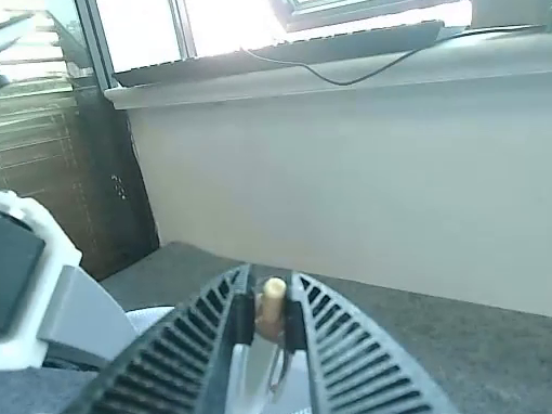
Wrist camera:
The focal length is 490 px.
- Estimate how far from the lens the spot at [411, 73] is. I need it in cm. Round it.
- 43 cm
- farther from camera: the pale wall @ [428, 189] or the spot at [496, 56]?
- the pale wall @ [428, 189]
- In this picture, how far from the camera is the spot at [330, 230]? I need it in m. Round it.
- 0.60 m
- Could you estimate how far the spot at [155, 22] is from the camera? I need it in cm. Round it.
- 84 cm
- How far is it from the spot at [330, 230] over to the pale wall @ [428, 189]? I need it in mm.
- 144 mm
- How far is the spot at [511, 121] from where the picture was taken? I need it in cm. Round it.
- 43 cm
